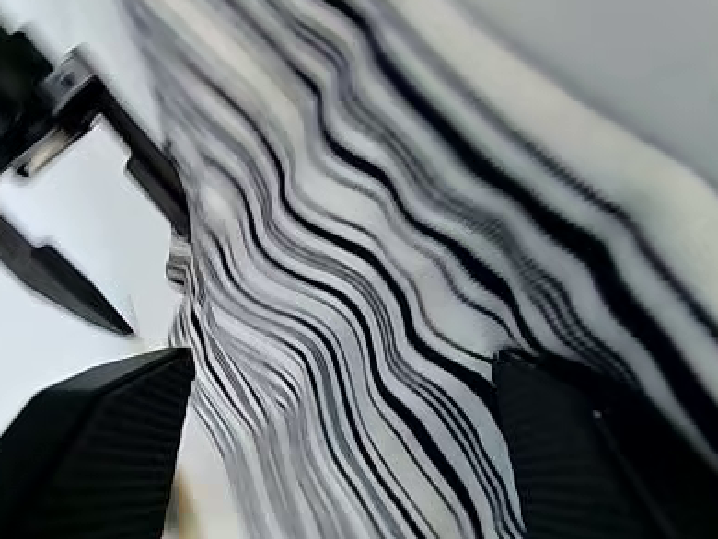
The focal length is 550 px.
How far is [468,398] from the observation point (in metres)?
0.11

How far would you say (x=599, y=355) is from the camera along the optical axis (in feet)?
0.28

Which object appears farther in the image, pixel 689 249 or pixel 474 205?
pixel 474 205

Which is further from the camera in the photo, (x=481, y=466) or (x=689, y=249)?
(x=481, y=466)

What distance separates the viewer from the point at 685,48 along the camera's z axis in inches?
3.08

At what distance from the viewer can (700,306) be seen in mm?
74

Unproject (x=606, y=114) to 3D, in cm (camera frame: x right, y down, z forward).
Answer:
(3.6, -2.2, 8.5)

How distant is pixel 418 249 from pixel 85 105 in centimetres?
16.4

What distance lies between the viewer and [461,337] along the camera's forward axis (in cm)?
11.1

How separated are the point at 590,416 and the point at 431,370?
54mm

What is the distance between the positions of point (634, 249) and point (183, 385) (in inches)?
2.94

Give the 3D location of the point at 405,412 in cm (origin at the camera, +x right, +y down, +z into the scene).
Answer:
(1.1, 3.4, 12.8)

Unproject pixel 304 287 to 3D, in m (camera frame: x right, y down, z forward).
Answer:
(-0.016, 0.005, 0.160)

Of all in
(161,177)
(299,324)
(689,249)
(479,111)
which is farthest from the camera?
(161,177)

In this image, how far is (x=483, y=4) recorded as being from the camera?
104mm

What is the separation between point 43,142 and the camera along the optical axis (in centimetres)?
21.7

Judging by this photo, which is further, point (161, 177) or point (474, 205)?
point (161, 177)

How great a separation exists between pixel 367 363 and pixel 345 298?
0.059 ft

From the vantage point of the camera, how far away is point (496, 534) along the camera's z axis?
0.345ft

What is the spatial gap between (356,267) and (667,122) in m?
0.07

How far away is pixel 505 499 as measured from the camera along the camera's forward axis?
0.324 feet

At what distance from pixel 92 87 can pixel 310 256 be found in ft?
0.41

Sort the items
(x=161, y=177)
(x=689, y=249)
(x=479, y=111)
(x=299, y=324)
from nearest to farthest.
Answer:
(x=689, y=249) → (x=479, y=111) → (x=299, y=324) → (x=161, y=177)
